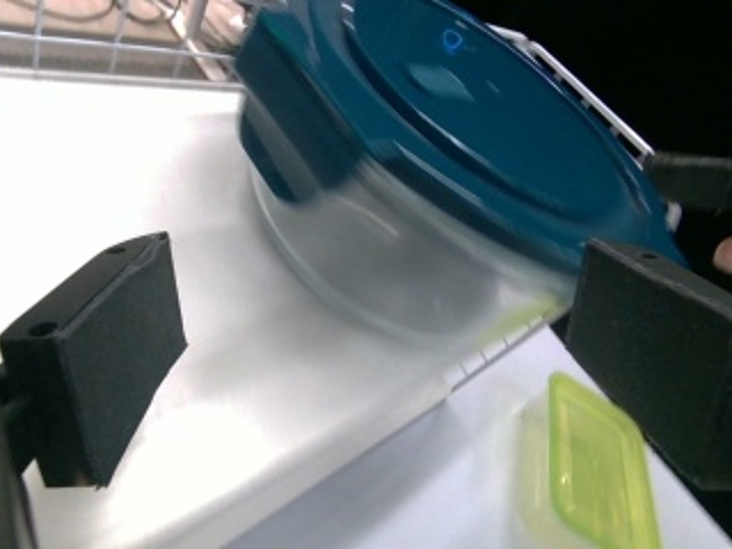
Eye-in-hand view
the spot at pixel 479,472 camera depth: 42.1 centimeters.
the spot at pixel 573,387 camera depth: 47.8 centimeters.
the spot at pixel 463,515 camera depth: 38.6 centimeters.
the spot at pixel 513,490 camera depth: 42.7 centimeters.
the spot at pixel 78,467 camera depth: 7.3 centimeters.
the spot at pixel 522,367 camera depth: 54.0 centimeters.
